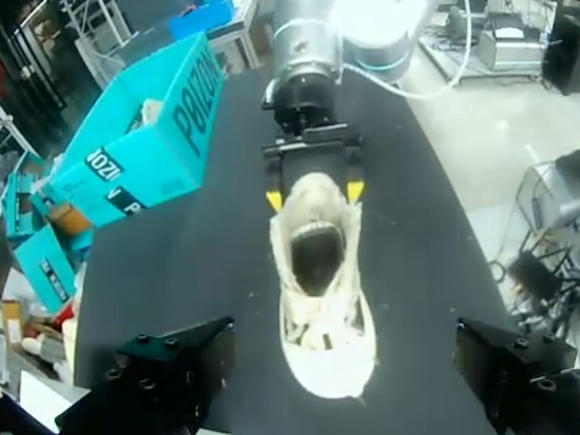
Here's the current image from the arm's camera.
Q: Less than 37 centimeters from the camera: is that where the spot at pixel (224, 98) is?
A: no
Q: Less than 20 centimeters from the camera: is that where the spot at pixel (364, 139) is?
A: no
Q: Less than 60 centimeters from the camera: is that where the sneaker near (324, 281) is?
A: yes
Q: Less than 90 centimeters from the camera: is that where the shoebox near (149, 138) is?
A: yes
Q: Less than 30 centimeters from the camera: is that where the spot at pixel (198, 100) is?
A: no
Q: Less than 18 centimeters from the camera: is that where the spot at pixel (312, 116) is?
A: no
